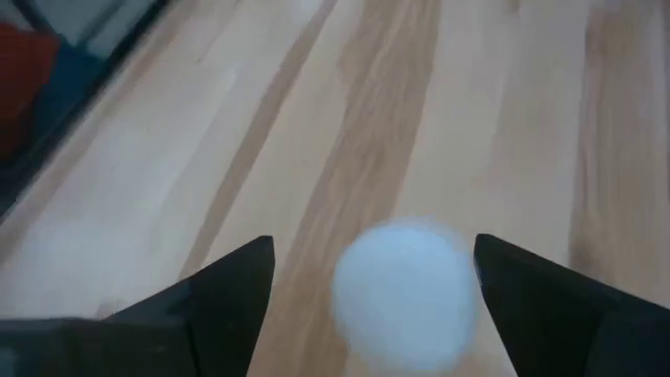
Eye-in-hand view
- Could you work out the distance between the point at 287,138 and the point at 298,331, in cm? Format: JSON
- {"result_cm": 11.6}
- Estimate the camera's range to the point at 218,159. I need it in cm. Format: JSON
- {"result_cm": 21.8}
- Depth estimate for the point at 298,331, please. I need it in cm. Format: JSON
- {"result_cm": 16.7}
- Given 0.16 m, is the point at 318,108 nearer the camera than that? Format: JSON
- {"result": false}
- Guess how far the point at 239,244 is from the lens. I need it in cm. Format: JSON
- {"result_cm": 19.1}
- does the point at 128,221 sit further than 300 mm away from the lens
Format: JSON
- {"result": false}
